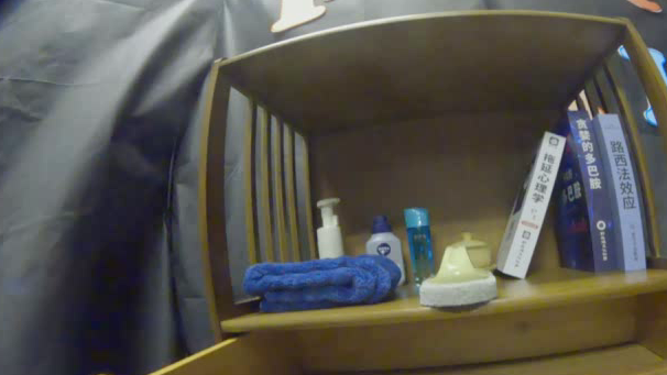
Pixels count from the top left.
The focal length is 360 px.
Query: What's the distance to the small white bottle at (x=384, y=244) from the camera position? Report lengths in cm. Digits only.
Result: 60.5
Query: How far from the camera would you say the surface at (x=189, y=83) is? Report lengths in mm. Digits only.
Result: 951
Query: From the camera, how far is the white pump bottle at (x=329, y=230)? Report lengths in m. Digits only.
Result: 0.634
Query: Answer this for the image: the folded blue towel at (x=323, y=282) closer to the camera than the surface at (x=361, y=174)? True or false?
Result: true
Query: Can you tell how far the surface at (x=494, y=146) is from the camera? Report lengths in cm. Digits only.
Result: 66.4
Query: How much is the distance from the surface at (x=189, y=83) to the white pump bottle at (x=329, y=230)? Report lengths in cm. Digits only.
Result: 69.8
